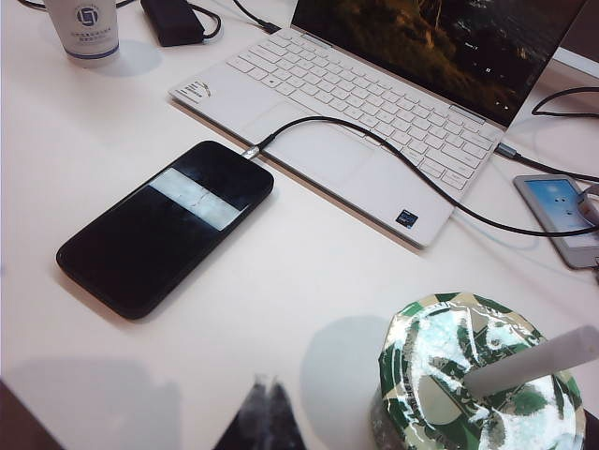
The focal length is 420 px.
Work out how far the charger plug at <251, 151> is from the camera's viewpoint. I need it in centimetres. Around 38.4 centimetres.
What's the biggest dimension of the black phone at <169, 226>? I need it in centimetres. Looks like 16.4 centimetres.
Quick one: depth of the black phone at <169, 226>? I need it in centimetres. It's roughly 32.1 centimetres from the lens.
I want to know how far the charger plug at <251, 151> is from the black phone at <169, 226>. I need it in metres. The distance is about 0.106 metres.
